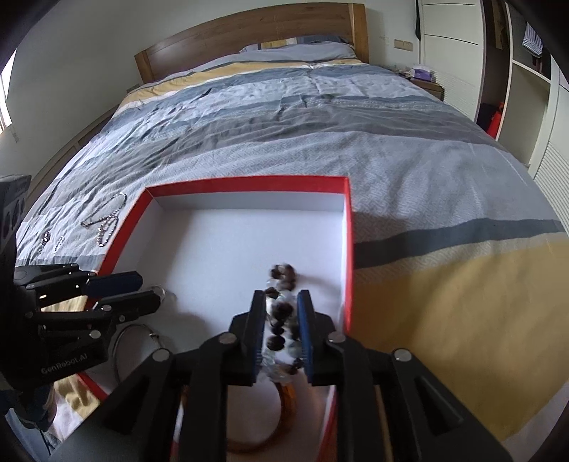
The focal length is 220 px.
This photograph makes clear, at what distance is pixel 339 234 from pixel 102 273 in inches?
8.45

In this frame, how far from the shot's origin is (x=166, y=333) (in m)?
0.14

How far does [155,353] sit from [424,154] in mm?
323

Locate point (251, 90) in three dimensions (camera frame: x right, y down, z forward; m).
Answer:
(-0.095, -0.468, 0.567)

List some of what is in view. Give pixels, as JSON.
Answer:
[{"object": "bead bracelet", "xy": [282, 313]}]

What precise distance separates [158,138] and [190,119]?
0.10 metres

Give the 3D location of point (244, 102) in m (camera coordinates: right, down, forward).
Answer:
(-0.095, -0.348, 0.474)

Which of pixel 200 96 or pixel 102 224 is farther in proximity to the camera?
pixel 200 96

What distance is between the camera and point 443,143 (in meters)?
0.24

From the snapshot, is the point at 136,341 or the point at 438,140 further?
the point at 438,140

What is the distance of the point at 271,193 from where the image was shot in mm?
180

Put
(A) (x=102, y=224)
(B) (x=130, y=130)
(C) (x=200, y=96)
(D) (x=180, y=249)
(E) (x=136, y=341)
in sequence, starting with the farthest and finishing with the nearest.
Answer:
(C) (x=200, y=96)
(B) (x=130, y=130)
(A) (x=102, y=224)
(D) (x=180, y=249)
(E) (x=136, y=341)

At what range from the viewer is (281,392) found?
0.342 ft

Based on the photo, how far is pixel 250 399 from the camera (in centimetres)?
11.1

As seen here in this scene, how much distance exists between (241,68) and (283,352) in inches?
52.74

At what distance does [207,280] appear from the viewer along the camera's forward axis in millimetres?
167

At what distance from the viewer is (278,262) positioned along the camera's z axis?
166mm

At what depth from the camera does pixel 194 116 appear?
483mm
